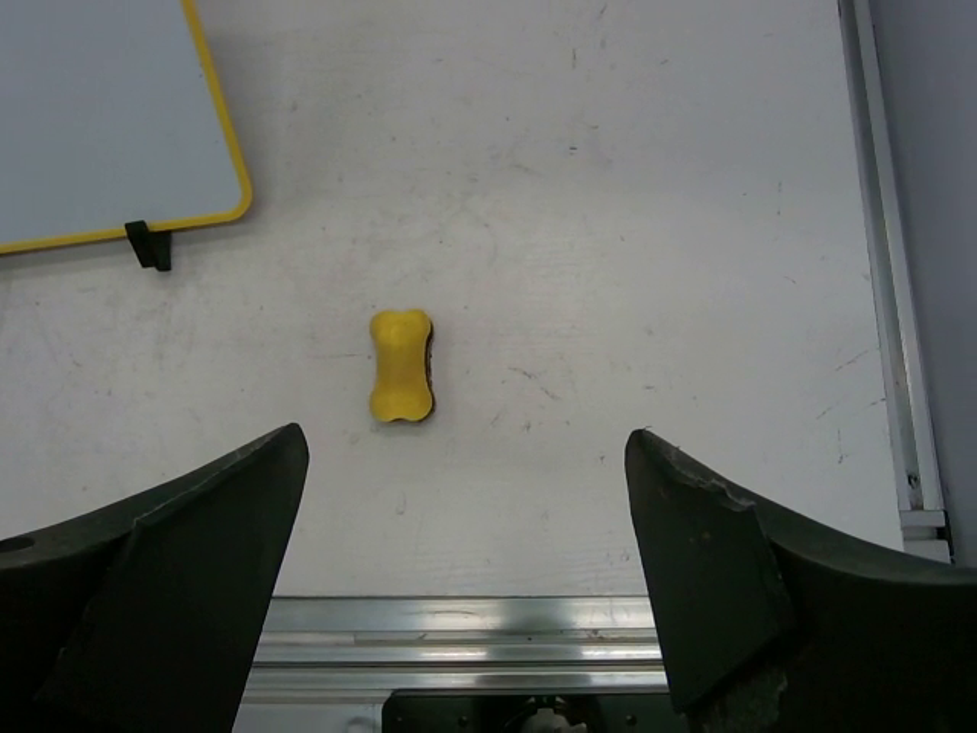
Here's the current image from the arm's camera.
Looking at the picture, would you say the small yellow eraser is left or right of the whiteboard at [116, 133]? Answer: right
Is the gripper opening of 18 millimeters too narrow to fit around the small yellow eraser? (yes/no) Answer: yes
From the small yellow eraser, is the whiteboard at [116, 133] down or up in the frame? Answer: up
